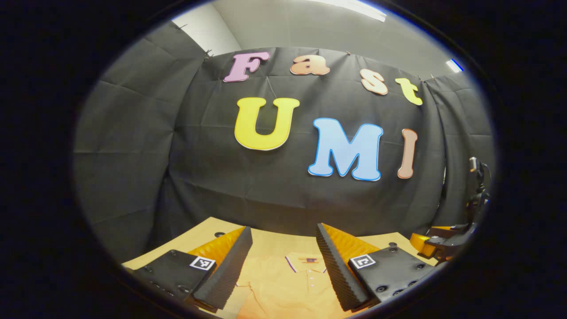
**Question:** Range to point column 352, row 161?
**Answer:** 66 centimetres

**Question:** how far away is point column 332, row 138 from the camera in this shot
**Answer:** 68 centimetres

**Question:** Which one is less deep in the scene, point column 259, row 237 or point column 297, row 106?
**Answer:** Point column 259, row 237

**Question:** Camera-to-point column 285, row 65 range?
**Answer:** 75 centimetres

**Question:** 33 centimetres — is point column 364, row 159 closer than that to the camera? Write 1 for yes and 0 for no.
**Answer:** 0

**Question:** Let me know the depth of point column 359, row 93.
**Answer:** 67 centimetres

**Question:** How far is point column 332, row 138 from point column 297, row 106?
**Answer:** 27 centimetres

